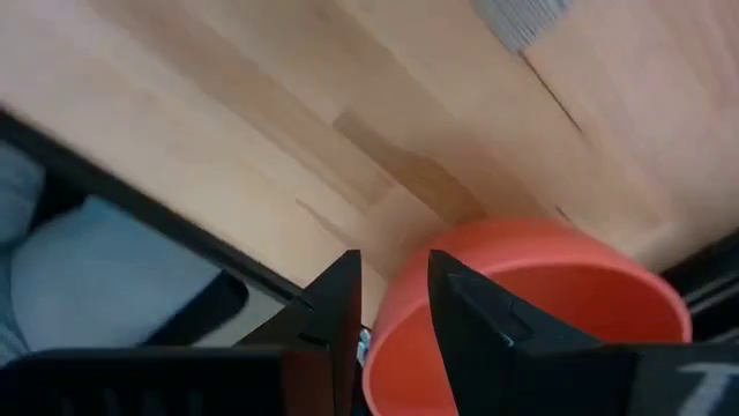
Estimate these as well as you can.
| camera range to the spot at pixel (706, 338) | 24cm |
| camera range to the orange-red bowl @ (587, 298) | 20cm |
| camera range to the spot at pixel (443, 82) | 17cm |
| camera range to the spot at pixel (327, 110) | 18cm |
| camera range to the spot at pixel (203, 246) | 22cm |
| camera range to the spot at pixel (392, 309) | 16cm |
